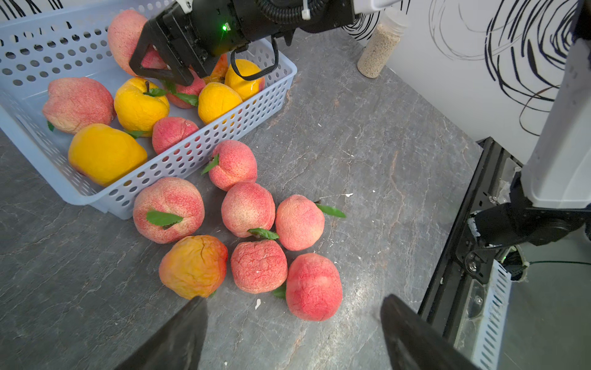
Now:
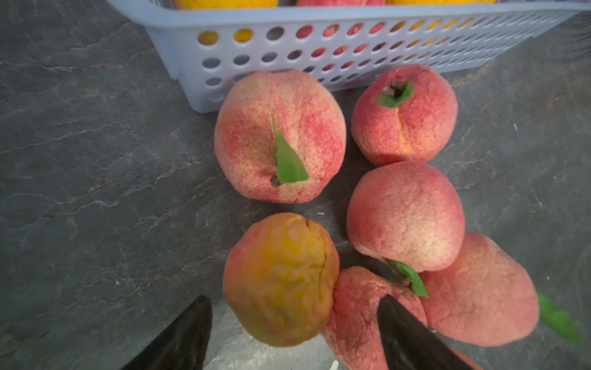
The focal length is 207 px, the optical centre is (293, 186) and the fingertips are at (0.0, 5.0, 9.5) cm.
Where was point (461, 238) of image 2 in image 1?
[262, 204]
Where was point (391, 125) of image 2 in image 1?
[220, 174]
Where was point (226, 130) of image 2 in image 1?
[137, 220]
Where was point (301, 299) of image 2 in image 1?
[195, 265]
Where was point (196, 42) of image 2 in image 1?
[109, 196]
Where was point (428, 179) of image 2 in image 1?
[237, 189]
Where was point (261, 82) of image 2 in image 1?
[144, 194]
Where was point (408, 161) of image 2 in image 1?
[235, 184]
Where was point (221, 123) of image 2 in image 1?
[134, 218]
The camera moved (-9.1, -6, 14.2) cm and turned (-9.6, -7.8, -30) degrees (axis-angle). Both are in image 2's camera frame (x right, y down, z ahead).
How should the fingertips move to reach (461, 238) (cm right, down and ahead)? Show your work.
Same point in image 1: (262, 204)
Lens distortion: small
Corrected for the turn = (262, 204) rotated by (9.6, 7.8, 30) degrees = (293, 160)
Parallax in x = 293 - 461 = -168 px
Pixels from centre = 293 - 293 = 0 px
Depth = (focal length · move right - pixels from centre · move ahead) / parallax = (207 · (-9.1) - 0 · 14.2) / (-168) = (-1883.7 - 0) / (-168) = -1883.7 / (-168) = 11.2 cm
Right of the camera ≈ 9.1 cm
Down from the camera ≈ 2.6 cm
Offset = (right, down, depth) - fingertips = (9.1, 2.6, 11.2) - (0.0, 5.0, 9.5) = (9.1, -2.4, 1.7) cm
Between the fingers? no
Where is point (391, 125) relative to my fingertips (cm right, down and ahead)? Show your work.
Same point in image 1: (220, 174)
Lens distortion: small
Corrected for the turn = (220, 174) rotated by (9.6, 7.8, 30) degrees = (272, 113)
Parallax in x = 272 - 391 = -119 px
Pixels from centre = 272 - 293 = -21 px
Depth = (focal length · move right - pixels from centre · move ahead) / parallax = (207 · (-9.1) - (-21) · 14.2) / (-119) = (-1883.7 - (-298.2)) / (-119) = -1585.5 / (-119) = 13.3 cm
Right of the camera ≈ 6.3 cm
Down from the camera ≈ -3.7 cm
Offset = (right, down, depth) - fingertips = (6.3, -3.7, 13.3) - (0.0, 5.0, 9.5) = (6.3, -8.7, 3.8) cm
Between the fingers? no
